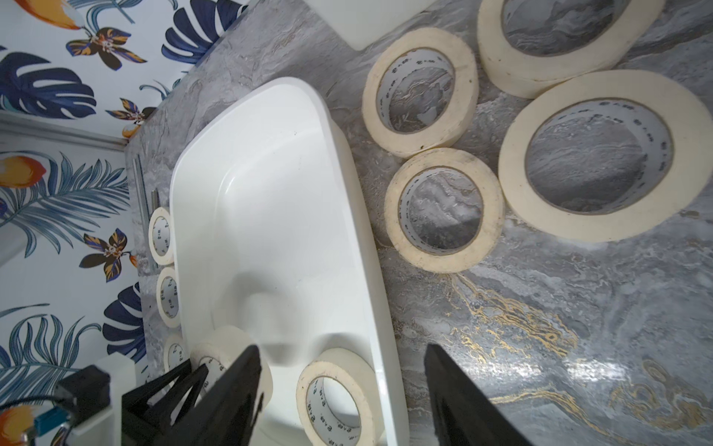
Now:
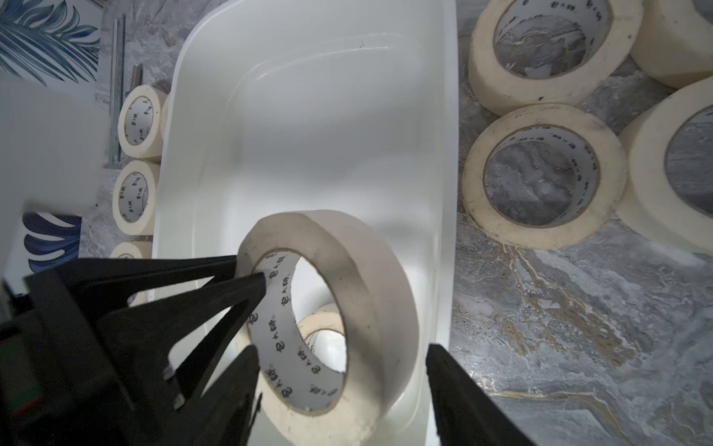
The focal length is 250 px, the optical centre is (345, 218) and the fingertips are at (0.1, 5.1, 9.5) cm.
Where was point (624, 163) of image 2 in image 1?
[497, 184]
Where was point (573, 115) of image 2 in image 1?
[448, 154]
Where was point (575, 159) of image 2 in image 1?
[470, 183]
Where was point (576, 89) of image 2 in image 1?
[445, 133]
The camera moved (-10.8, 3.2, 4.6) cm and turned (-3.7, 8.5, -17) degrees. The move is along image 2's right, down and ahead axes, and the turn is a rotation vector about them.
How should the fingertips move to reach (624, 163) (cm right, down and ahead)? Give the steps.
In image 1: (497, 184)
Lens distortion: small
With the camera's turn undone = (497, 184) rotated by (3.7, -8.5, 17) degrees = (456, 209)
Shift in x = 456 - 624 = -168 px
Pixels from centre = 456 - 345 = 111 px
Depth = (focal length * move right - pixels from centre * move ahead) / shift = (250 * (-10.8) - 111 * 4.6) / (-168) = (-2700 - 510.6) / (-168) = -3210.6 / (-168) = 19.1 cm
Right of the camera ~ 21.4 cm
Down from the camera ~ -3.9 cm
From the fingertips = (right, down, depth) - fingertips = (21.4, -3.9, 19.1) - (0.1, 5.1, 9.5) = (21.3, -9.0, 9.6) cm
Is that point where the fingertips would close? no
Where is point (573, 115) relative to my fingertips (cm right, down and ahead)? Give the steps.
In image 1: (448, 154)
Lens distortion: small
With the camera's turn undone = (448, 154) rotated by (3.7, -8.5, 17) degrees = (424, 167)
Shift in x = 424 - 573 = -149 px
Pixels from centre = 424 - 345 = 79 px
Depth = (focal length * move right - pixels from centre * move ahead) / shift = (250 * (-10.8) - 79 * 4.6) / (-149) = (-2700 - 363.4) / (-149) = -3063.4 / (-149) = 20.6 cm
Right of the camera ~ 18.9 cm
Down from the camera ~ -7.9 cm
From the fingertips = (right, down, depth) - fingertips = (18.9, -7.9, 20.6) - (0.1, 5.1, 9.5) = (18.8, -13.0, 11.1) cm
Is that point where the fingertips would close? no
